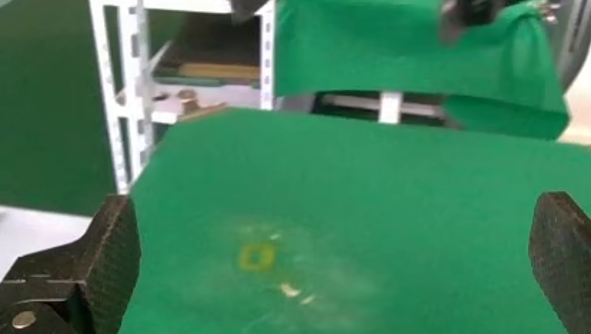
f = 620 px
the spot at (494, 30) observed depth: 134.7 centimetres
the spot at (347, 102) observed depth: 229.7 centimetres
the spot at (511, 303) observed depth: 55.3 centimetres
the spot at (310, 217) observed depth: 64.1 centimetres
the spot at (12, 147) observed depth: 216.8 centimetres
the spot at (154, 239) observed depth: 59.6 centimetres
